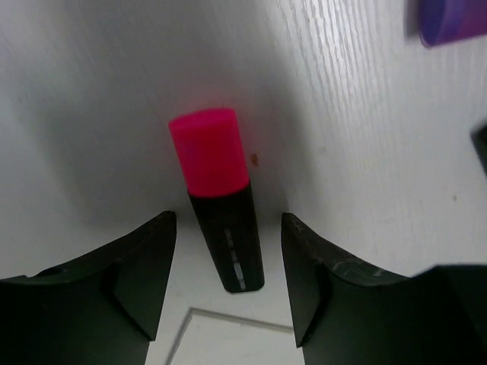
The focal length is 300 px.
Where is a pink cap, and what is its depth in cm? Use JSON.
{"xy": [205, 134], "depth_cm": 10.9}
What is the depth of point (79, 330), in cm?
6.3
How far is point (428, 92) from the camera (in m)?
0.117
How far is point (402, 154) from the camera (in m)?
0.133
